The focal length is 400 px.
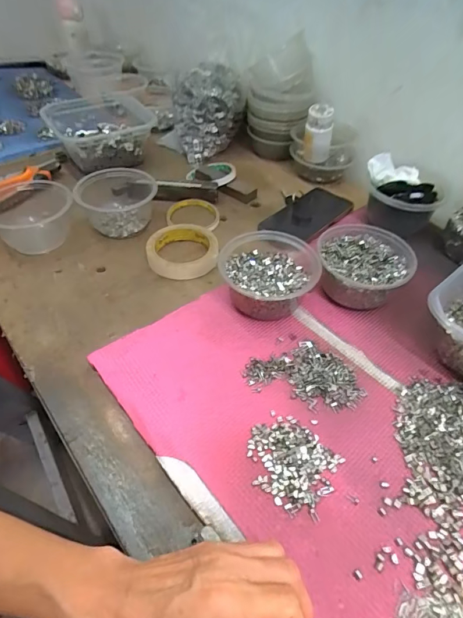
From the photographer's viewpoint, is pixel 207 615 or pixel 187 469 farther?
pixel 187 469

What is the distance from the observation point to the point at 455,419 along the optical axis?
15.22 inches

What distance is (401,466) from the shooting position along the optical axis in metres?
0.359

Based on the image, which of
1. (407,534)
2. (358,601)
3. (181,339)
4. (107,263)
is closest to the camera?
(358,601)

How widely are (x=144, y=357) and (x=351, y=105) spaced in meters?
0.541

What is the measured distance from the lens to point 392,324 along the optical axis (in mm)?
477

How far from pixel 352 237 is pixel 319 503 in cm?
32.1

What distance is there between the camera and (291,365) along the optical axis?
1.405 feet

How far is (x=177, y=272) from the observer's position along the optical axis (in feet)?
1.756

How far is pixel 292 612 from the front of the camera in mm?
238

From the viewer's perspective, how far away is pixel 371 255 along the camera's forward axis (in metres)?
0.505

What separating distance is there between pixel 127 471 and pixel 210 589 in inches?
6.14

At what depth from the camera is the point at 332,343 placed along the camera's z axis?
1.494ft

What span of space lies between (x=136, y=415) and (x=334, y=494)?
0.195 m

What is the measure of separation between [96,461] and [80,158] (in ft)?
1.743

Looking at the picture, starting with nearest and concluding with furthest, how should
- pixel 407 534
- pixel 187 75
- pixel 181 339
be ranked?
pixel 407 534 < pixel 181 339 < pixel 187 75

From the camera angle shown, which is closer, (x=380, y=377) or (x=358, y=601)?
(x=358, y=601)

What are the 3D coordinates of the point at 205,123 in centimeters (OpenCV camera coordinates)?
(-4.8, -33.5, 72.3)

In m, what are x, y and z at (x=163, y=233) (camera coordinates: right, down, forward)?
(-0.098, -0.108, 0.575)

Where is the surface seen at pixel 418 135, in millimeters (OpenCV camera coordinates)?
(308, -286, 662)

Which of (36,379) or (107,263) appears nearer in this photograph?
(36,379)

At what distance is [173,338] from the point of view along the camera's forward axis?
1.490 feet

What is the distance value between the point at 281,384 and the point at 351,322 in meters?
0.131
